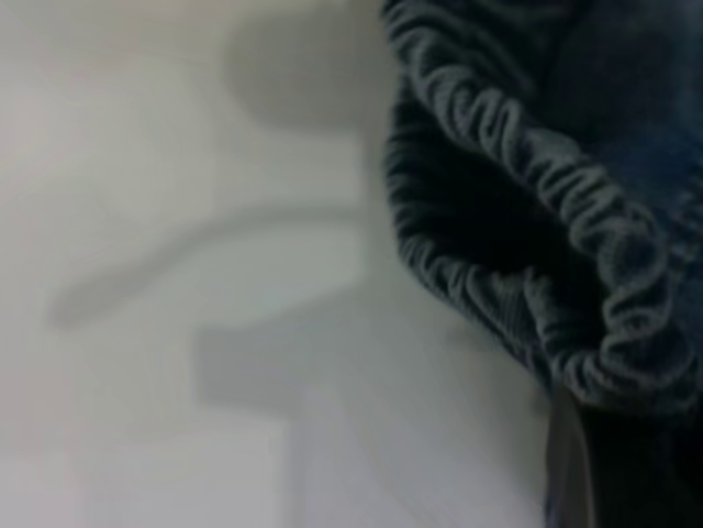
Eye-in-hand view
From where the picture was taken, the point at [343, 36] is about 6.8in away.
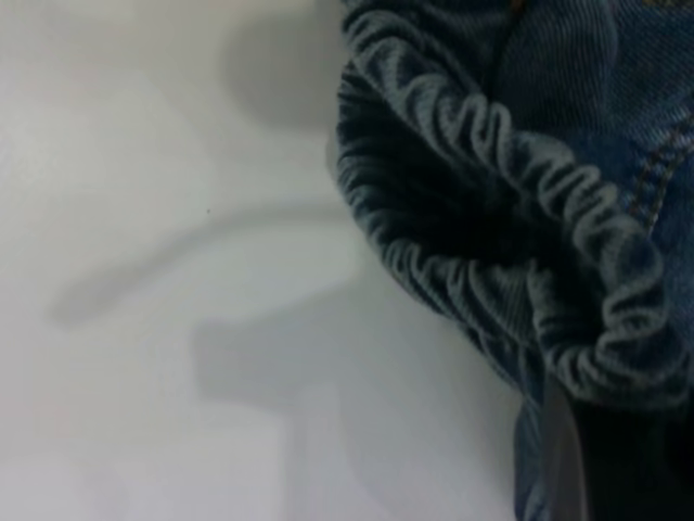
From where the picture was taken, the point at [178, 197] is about 7.0in away.
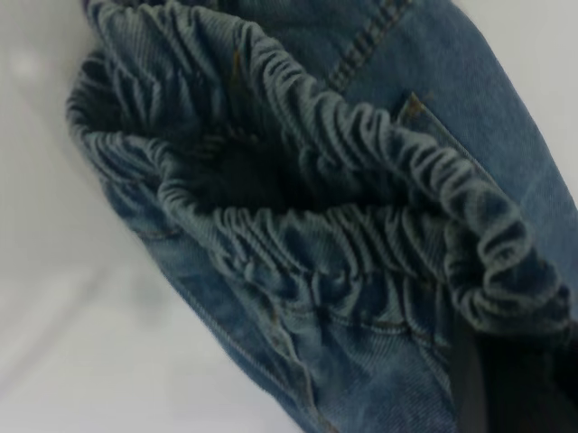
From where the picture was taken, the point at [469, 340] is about 4.4in away.
